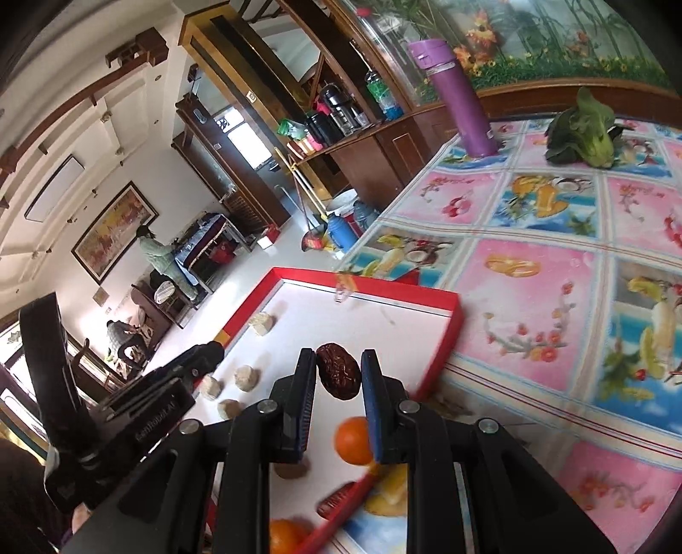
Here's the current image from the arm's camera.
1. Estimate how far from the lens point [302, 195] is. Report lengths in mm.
Around 2217 mm.
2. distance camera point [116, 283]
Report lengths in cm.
The depth is 343.7 cm.
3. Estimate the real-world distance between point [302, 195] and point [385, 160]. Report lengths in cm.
Close to 106.6 cm.
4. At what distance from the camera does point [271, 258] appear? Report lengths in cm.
Around 292.0 cm.
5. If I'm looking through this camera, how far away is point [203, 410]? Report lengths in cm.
Roughly 26.6 cm.
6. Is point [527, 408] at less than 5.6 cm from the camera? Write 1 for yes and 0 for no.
0
